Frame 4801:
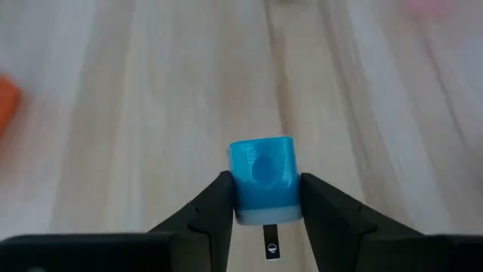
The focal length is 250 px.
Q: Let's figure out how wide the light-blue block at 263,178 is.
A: I'd put it at 2.4 centimeters.
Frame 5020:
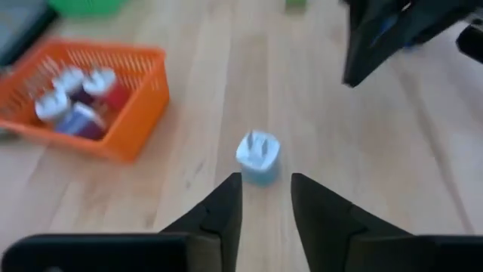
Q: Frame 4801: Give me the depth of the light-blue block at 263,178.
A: Depth: 8.9 centimeters.
